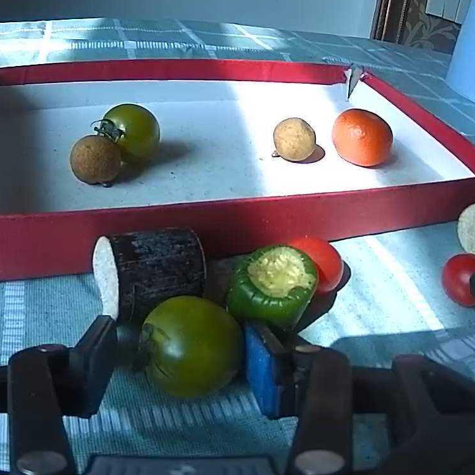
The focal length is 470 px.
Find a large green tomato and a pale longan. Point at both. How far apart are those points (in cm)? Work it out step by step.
Large green tomato: at (195, 351), depth: about 14.0 cm
Pale longan: at (295, 139), depth: about 28.9 cm
Difference across the image: about 11.1 cm
Depth difference = 28.9 - 14.0 = 14.9 cm
Straight-line distance = sqrt(difference across the image^2 + depth difference^2) = sqrt(11.1^2 + 14.9^2) = 18.6 cm
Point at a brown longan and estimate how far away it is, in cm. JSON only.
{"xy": [95, 158], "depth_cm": 24.1}
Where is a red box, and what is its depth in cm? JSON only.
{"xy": [237, 223], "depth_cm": 20.2}
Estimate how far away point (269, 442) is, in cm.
13.9
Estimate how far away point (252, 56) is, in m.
0.497
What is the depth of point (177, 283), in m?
0.163
